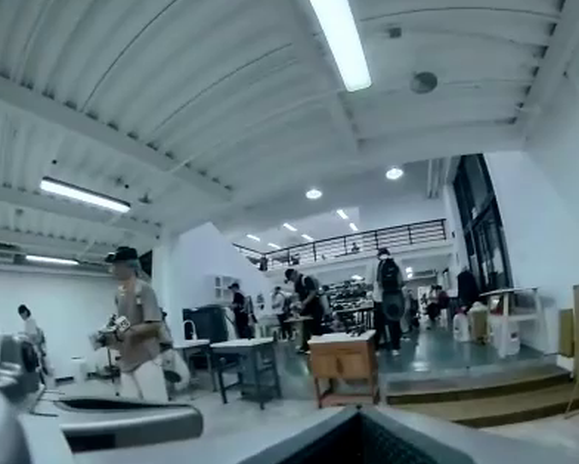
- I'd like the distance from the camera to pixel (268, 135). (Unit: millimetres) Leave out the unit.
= 2511
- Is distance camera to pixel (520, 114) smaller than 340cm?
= Yes.
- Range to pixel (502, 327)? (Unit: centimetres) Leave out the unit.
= 150.7
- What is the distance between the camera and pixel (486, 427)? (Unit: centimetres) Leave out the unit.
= 76.1
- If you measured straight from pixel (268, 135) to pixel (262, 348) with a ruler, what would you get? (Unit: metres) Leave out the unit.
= 2.373
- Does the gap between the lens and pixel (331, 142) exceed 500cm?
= No.
